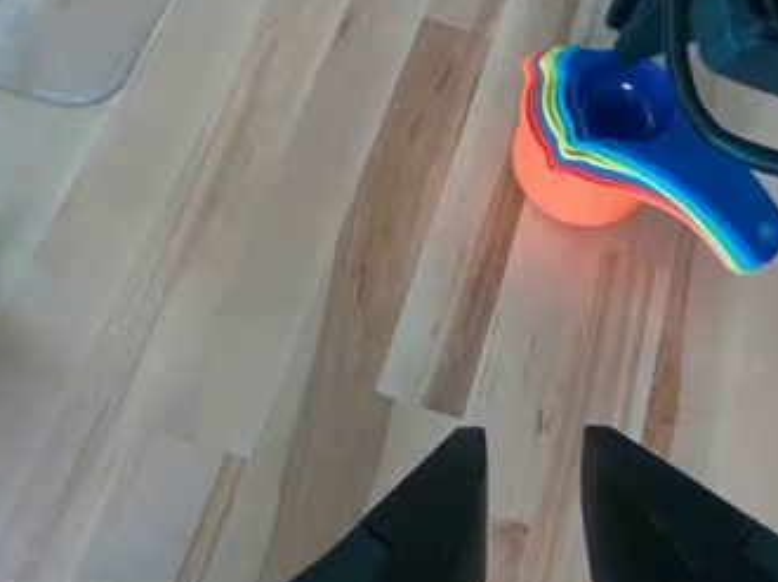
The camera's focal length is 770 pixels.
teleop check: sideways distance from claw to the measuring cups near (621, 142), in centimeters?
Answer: Estimate: 6.0 cm right.
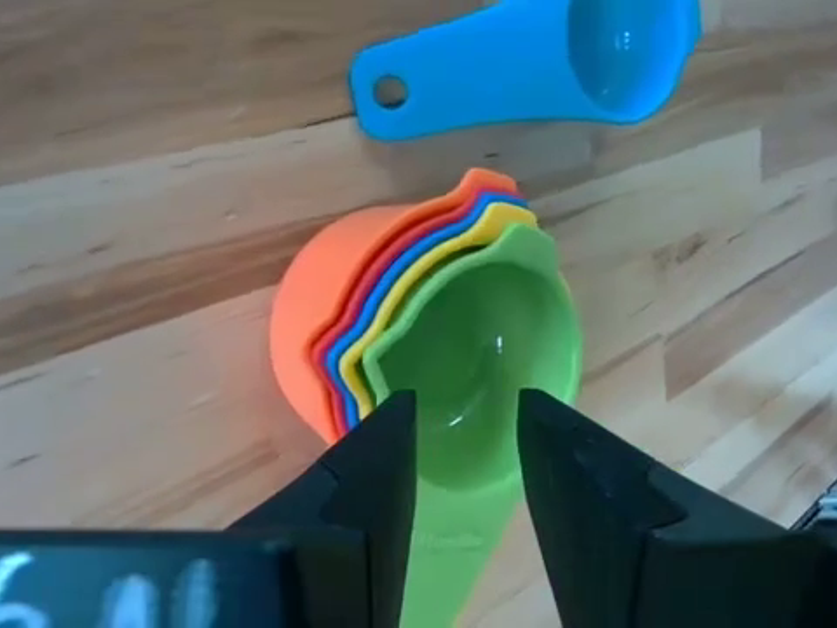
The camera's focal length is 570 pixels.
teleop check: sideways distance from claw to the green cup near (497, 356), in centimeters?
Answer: Estimate: 1.2 cm right.
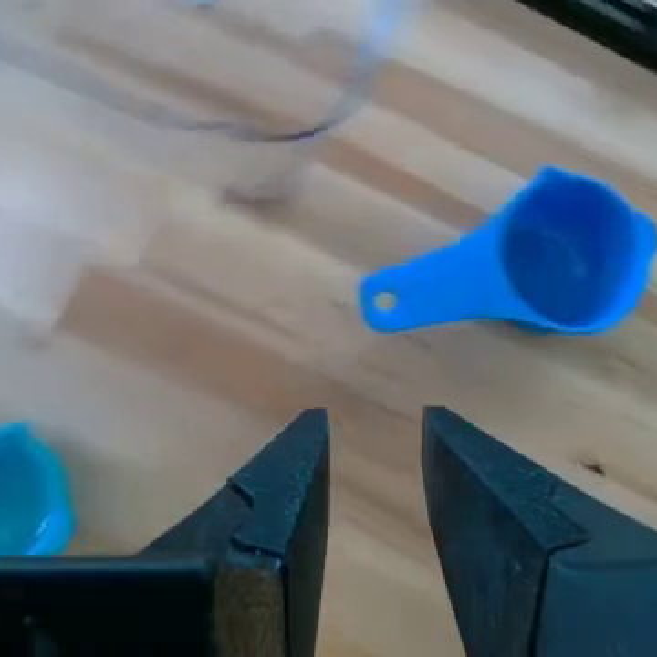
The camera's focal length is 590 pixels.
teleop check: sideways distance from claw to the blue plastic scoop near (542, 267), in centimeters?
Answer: Estimate: 10.7 cm right.
